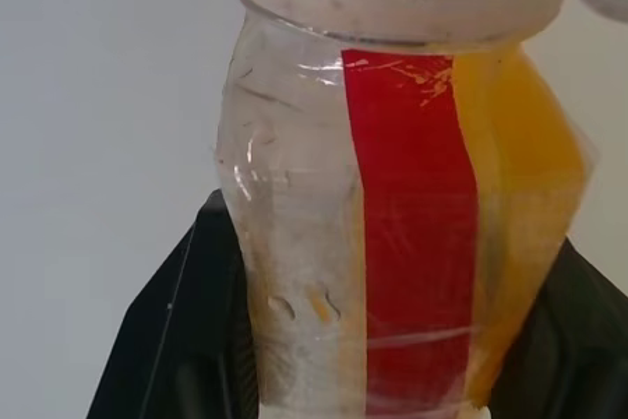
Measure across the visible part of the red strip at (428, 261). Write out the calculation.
True size ~ 1.2 cm
Endpoints: (366, 265), (474, 259)
Size in the image = sqrt((474 - 366)**2 + (265 - 259)**2) = 108 px
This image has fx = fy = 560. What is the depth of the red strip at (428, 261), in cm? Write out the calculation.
Depth = focal length * true size / size in the image = 560 * 1.2 / 108 = 6.2 cm
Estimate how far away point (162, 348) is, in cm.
6.1
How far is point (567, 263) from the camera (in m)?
0.066
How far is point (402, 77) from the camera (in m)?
0.067
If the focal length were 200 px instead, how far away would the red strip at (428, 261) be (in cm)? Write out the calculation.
Depth = focal length * true size / size in the image = 200 * 1.2 / 108 = 2.2 cm
